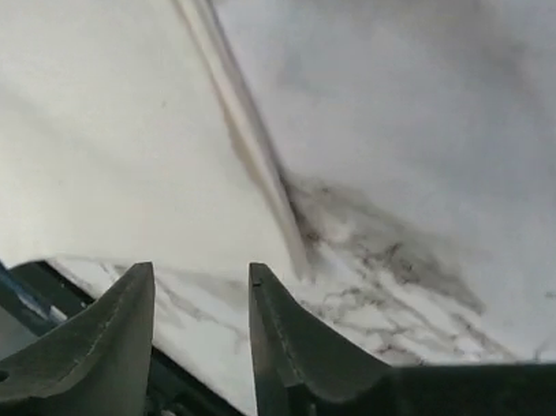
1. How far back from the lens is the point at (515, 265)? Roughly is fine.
Around 18 centimeters.
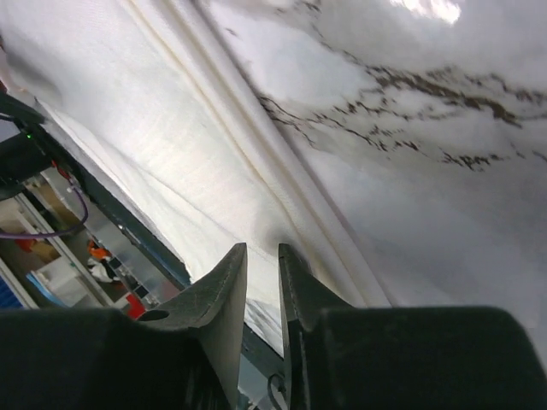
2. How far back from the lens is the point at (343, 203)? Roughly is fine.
Around 12 centimeters.
